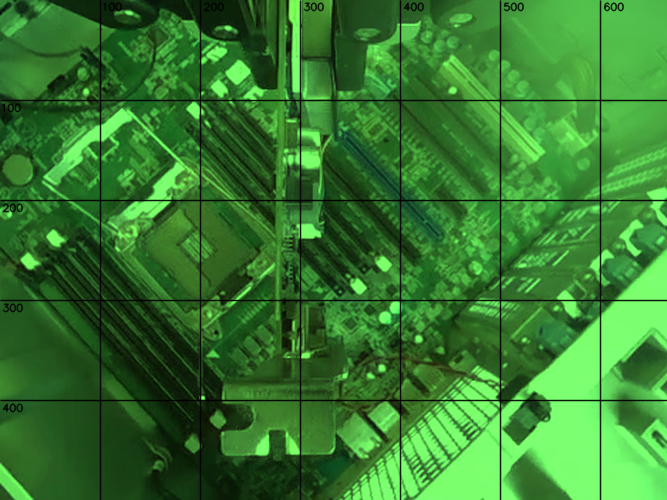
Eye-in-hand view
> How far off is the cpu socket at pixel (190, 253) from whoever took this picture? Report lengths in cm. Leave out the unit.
35
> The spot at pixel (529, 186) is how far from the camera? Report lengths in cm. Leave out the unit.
36
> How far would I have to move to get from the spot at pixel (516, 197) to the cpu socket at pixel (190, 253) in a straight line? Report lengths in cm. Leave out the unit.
21
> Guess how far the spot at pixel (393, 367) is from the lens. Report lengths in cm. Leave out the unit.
35
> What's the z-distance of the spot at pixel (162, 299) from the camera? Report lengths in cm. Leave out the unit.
35
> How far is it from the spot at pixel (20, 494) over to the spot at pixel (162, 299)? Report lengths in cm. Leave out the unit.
16
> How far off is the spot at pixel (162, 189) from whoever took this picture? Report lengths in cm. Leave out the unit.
35
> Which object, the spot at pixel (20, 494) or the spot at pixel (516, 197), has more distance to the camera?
spot at pixel (516, 197)
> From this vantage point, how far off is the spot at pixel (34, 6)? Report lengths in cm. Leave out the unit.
37
